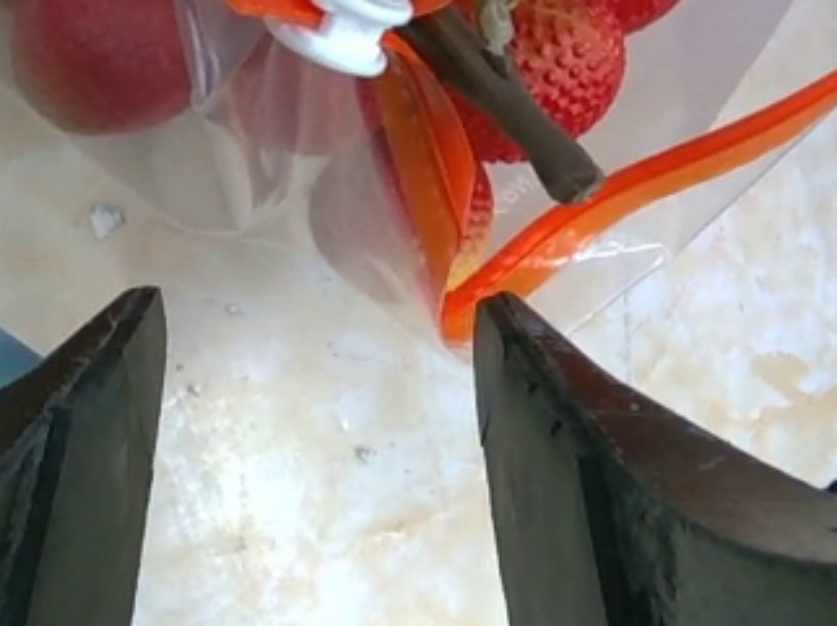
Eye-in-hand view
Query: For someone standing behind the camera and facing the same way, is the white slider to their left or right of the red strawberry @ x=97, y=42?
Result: Right
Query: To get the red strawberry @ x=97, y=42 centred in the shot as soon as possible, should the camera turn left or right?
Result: Left
